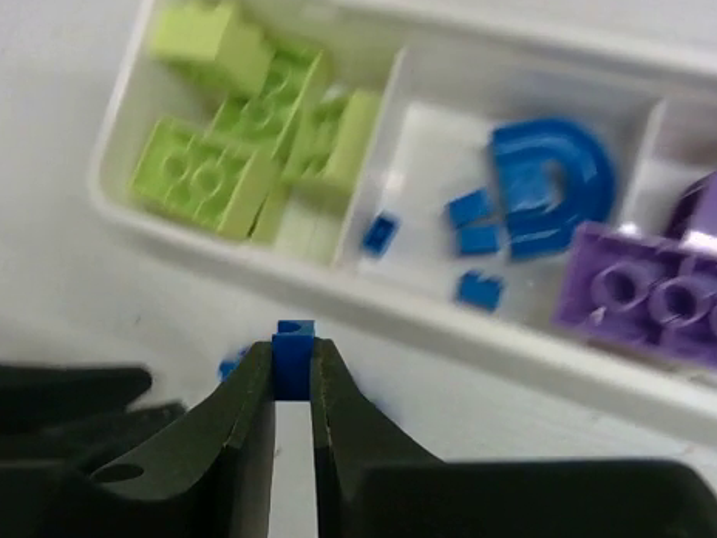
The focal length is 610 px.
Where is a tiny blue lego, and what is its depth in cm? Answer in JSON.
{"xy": [476, 240], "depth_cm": 22.4}
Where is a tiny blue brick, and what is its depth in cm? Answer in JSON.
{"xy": [473, 207], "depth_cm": 22.4}
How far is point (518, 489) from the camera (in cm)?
3.3
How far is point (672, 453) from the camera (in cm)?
22.0
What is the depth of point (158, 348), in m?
0.278
